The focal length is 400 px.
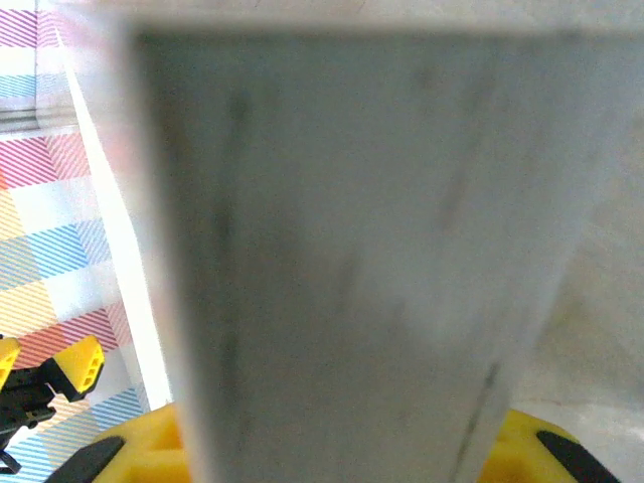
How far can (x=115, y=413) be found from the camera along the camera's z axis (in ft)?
2.59

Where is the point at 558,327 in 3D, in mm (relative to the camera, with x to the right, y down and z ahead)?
(54, 19, 88)

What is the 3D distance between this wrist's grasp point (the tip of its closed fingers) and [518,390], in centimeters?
5.1

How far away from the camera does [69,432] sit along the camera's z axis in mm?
743

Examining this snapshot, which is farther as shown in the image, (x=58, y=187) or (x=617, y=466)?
(x=58, y=187)

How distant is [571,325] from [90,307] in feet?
2.83

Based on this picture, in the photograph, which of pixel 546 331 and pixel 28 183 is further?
pixel 28 183

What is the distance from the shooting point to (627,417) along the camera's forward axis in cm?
8.2

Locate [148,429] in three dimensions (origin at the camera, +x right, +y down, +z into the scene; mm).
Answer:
(-29, 31, 66)

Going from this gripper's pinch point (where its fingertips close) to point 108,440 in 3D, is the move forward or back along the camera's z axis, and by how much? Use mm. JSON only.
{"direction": "back", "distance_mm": 29}

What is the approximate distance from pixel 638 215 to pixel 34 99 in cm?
83.6

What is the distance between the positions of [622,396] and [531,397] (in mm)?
20

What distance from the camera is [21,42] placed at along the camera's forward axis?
1.645 ft

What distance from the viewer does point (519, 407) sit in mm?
102

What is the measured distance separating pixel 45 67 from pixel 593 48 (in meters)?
0.62

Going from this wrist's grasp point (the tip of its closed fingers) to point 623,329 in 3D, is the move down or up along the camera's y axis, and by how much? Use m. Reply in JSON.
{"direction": "up", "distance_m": 0.018}

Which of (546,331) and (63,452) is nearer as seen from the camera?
(546,331)

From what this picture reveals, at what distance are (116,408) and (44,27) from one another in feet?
2.23

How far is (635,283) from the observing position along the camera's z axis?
7.4 cm

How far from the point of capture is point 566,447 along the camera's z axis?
0.06 metres

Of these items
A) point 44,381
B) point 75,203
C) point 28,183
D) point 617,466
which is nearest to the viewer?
point 617,466

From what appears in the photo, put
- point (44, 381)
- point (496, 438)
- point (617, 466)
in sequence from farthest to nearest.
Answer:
point (44, 381) → point (617, 466) → point (496, 438)

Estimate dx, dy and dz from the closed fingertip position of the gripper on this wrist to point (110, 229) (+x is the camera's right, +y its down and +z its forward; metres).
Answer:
(-0.248, -0.050, 0.376)

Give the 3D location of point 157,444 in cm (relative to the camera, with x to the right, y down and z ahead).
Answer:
(-2.5, 3.2, 6.1)

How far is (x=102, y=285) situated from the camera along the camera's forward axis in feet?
2.30

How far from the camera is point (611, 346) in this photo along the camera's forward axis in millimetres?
80

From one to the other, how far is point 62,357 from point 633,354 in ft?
1.81
